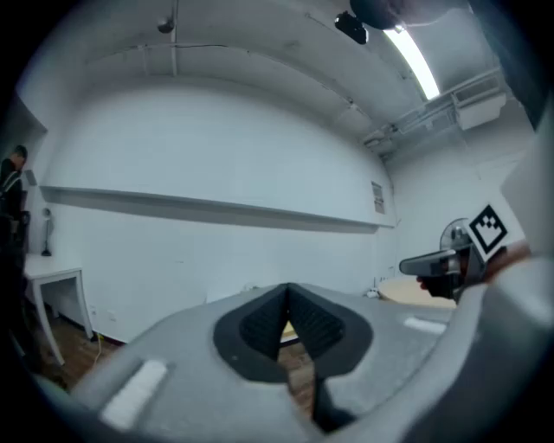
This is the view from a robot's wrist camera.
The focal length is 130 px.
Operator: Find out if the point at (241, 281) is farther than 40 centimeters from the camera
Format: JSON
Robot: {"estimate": true}
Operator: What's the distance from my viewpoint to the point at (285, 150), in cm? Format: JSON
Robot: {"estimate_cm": 119.7}
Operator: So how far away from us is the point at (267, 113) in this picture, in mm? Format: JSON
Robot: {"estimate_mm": 1181}
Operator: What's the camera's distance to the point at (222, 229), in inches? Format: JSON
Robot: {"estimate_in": 40.4}
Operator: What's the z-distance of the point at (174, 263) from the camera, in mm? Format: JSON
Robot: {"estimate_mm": 834}
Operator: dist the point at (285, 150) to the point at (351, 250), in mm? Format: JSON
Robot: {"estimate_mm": 1488}
